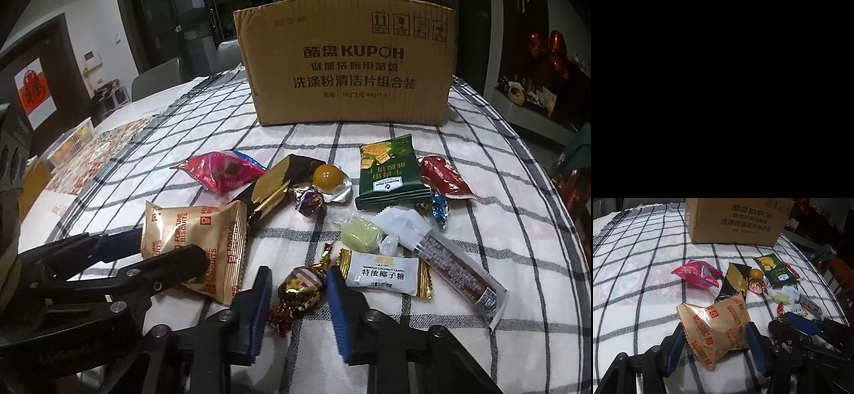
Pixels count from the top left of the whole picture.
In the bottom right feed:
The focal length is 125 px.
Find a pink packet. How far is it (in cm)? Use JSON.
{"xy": [697, 275], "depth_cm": 14.3}
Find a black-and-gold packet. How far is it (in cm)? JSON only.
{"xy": [736, 281], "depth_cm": 17.6}
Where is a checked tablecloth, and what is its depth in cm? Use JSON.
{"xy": [622, 280], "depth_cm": 15.5}
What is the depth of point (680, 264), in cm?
19.9
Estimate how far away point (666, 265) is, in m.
0.191
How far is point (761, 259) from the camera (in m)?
0.233
